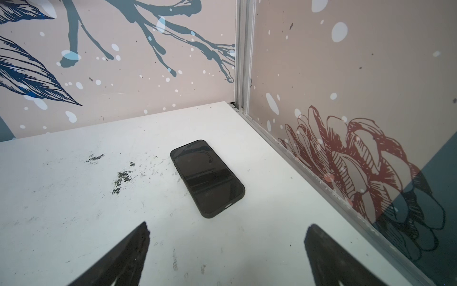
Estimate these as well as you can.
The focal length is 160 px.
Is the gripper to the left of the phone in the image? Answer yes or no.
no
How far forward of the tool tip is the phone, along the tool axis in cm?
about 12.8 cm
